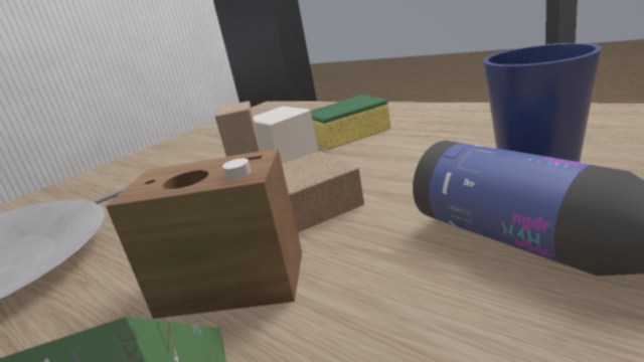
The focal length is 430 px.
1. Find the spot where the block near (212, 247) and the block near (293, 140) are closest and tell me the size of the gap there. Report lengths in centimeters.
17
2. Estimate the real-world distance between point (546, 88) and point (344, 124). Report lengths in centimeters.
26
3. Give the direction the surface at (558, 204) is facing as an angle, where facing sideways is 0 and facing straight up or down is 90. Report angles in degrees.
36
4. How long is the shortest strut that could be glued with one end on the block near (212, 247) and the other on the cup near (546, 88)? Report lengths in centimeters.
15
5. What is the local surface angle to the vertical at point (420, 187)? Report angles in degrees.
12
